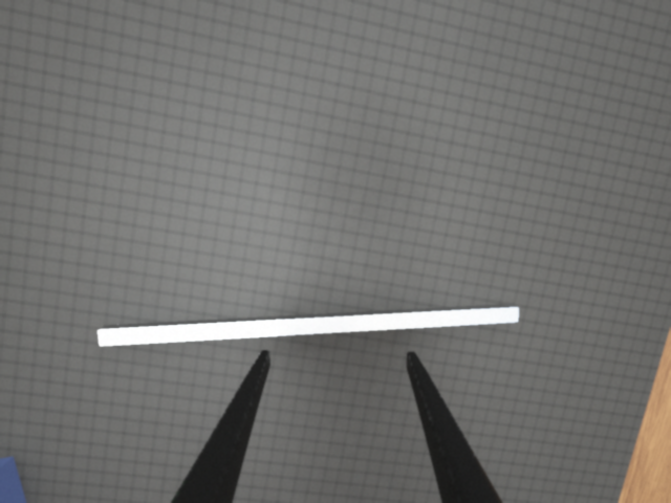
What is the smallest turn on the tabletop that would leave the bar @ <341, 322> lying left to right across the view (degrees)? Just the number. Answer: 1
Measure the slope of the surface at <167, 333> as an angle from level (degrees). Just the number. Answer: 0
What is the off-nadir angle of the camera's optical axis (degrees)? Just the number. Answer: 9
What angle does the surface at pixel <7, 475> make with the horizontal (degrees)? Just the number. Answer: 90
